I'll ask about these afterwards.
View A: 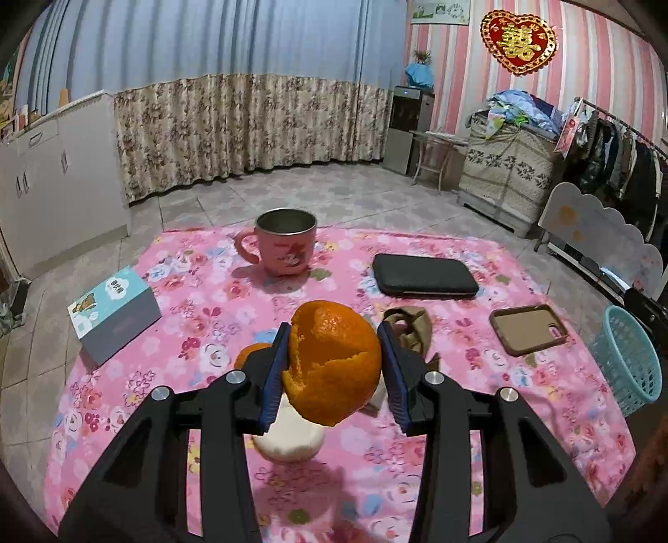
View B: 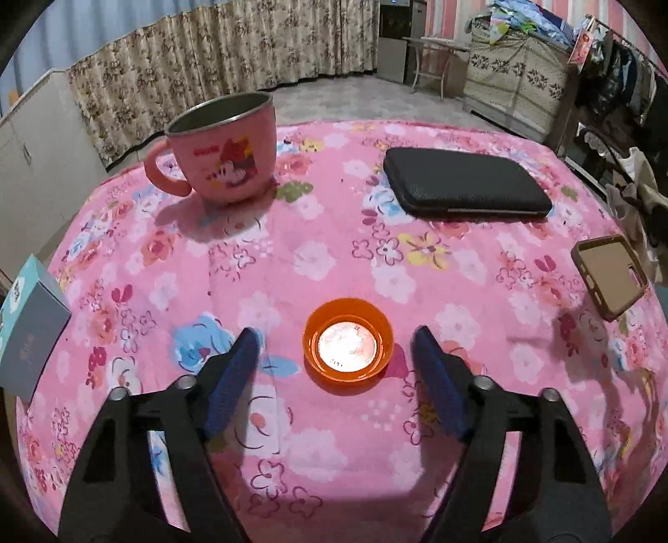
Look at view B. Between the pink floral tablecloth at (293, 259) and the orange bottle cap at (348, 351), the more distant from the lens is the pink floral tablecloth.
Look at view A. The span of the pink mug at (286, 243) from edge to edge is 3.8 in.
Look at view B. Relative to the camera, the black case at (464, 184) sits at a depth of 6.9 in.
